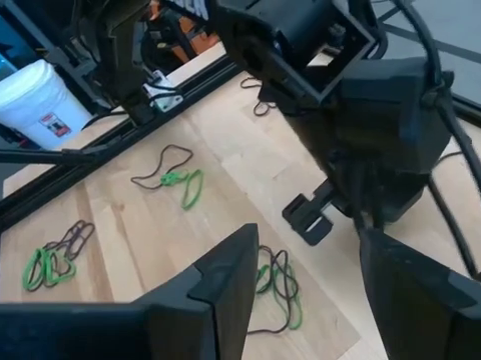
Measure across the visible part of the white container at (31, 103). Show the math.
Actual size ≈ 40.8 cm
Opposite edges: (11, 127), (65, 85)
Size in pixels = sqrt((65 - 11)^2 + (127 - 85)^2) = 68 px
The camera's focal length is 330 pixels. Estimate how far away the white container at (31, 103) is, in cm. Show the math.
Distance = focal length * actual size / size in pixels = 330 * 40.8 / 68 = 198.0 cm
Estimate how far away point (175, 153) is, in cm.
60.9
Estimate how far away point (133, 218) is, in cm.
53.6
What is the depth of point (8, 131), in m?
2.13
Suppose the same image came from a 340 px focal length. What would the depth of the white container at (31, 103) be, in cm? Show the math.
Distance = focal length * actual size / size in pixels = 340 * 40.8 / 68 = 204.0 cm
